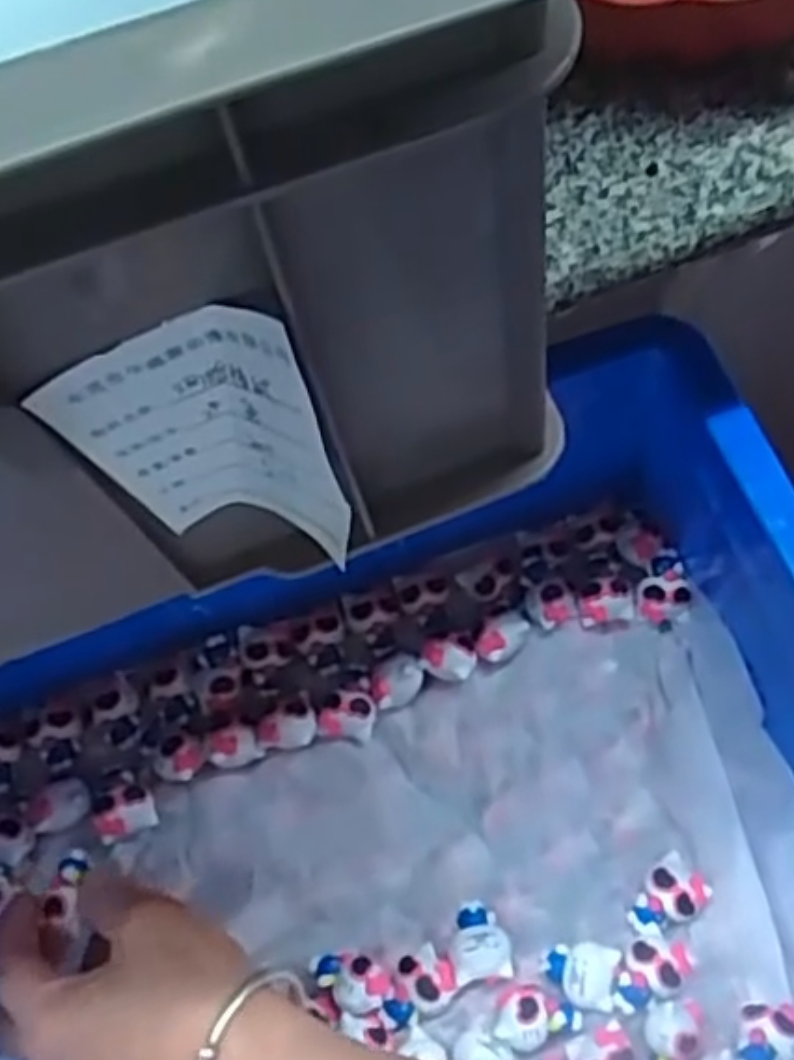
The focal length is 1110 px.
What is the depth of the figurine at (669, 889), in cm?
47.1
